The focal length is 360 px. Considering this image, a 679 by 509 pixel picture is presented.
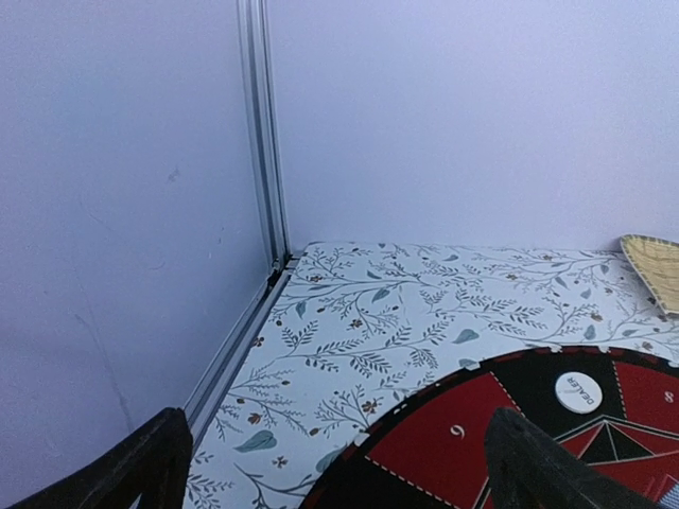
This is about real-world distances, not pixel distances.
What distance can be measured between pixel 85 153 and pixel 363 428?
0.295 m

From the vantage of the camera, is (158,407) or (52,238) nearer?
(52,238)

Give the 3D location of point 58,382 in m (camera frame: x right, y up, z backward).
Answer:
(-0.188, -0.089, -0.183)

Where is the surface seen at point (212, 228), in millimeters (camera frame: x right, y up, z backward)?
(-142, 25, -398)

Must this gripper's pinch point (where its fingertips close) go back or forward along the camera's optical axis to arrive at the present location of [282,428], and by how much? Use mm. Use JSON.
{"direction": "forward", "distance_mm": 171}

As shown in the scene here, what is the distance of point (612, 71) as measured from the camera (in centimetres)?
35.8

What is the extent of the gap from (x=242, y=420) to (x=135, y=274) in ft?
0.498

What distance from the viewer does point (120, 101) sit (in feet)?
0.768

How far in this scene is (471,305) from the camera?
0.393 metres

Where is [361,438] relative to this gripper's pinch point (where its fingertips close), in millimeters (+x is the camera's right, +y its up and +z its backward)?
(18, -93, -158)

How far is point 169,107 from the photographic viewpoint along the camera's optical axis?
0.298 m

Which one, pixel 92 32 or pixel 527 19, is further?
pixel 527 19

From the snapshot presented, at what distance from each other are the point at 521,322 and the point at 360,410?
20.6 centimetres

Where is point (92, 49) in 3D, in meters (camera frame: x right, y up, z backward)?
(-0.177, 0.146, -0.194)

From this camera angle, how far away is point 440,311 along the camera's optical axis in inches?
15.34

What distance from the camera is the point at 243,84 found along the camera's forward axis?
444mm

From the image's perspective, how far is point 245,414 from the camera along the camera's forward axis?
0.279m

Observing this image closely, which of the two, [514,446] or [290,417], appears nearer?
[514,446]

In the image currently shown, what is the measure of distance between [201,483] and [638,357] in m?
0.422

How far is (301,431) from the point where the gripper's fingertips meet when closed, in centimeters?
19.5

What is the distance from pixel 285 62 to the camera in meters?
0.449

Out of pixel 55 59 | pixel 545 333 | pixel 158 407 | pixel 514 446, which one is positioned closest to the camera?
pixel 514 446

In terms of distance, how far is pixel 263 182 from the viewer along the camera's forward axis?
0.513 m

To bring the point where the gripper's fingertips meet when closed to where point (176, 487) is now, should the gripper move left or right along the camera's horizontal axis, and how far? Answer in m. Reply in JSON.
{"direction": "left", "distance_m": 0.045}

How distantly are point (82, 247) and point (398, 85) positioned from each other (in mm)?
407

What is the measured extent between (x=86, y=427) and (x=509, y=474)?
272 millimetres

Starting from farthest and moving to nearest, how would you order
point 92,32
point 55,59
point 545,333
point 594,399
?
point 545,333 → point 594,399 → point 92,32 → point 55,59
